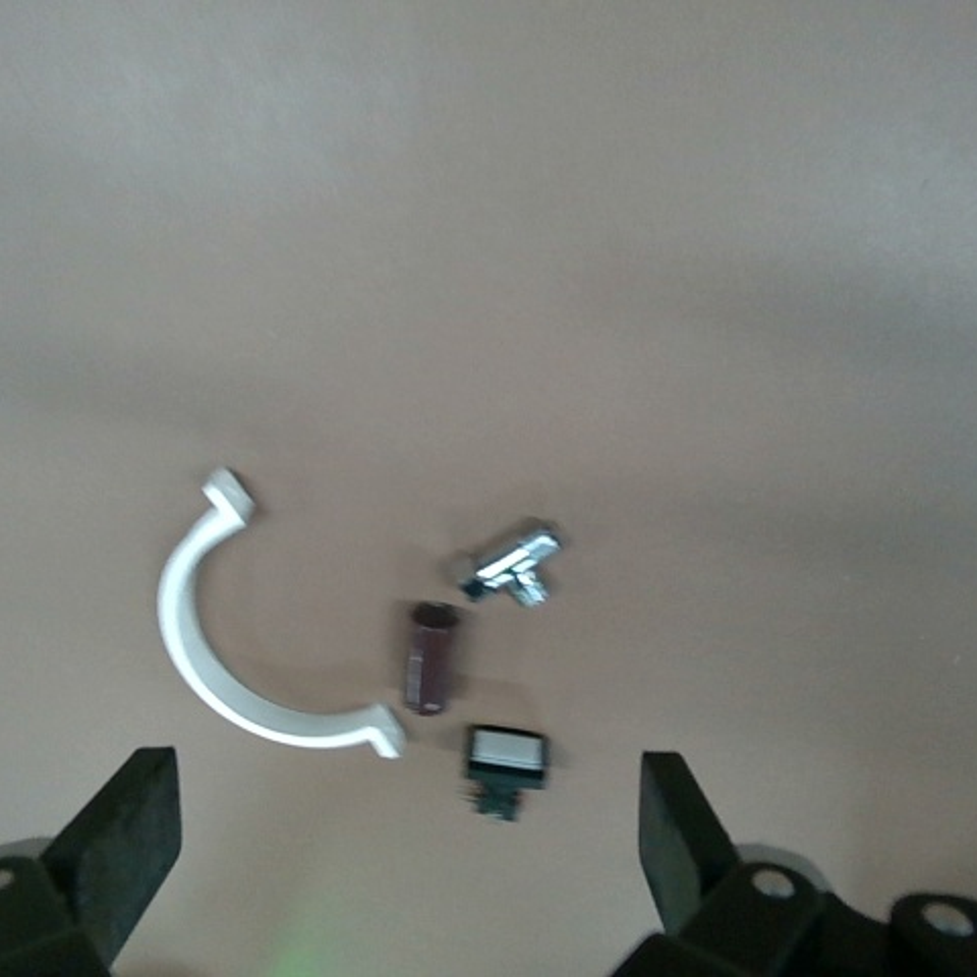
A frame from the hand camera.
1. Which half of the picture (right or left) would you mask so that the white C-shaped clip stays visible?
right
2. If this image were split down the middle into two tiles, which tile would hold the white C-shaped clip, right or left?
left
